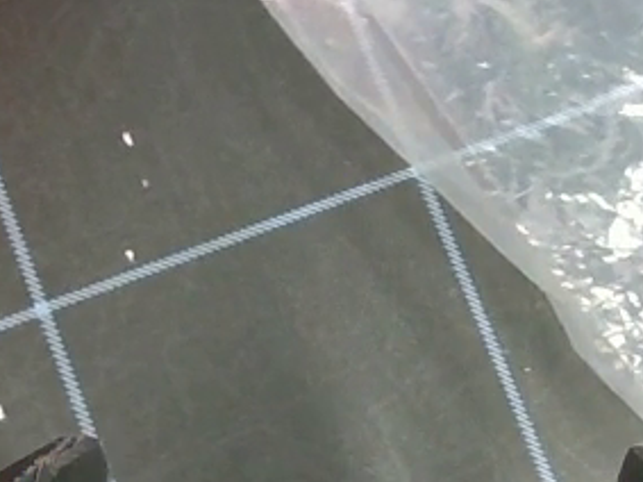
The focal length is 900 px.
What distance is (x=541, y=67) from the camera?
0.251 m

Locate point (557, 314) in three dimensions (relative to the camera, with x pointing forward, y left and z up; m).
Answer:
(0.234, -0.063, -0.020)

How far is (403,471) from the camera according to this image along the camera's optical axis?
0.729 ft

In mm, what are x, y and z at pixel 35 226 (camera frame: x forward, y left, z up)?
(235, 73, 3)

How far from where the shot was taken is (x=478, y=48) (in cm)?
25.2

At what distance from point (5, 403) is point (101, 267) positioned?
41mm

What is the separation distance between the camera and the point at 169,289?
23.2 centimetres

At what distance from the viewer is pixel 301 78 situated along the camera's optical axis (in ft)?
0.813

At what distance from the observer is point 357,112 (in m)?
0.246

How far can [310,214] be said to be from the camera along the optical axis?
23.8 centimetres

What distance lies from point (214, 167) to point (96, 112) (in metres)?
0.034

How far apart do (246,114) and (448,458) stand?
105 millimetres

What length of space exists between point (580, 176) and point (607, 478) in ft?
0.269

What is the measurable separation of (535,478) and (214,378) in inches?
3.40

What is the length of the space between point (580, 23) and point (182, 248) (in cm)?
12.7

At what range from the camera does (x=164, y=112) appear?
24.4 cm

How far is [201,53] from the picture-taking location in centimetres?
24.8

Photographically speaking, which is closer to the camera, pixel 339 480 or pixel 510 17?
pixel 339 480

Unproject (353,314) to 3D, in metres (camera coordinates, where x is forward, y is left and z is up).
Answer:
(0.232, -0.008, -0.019)
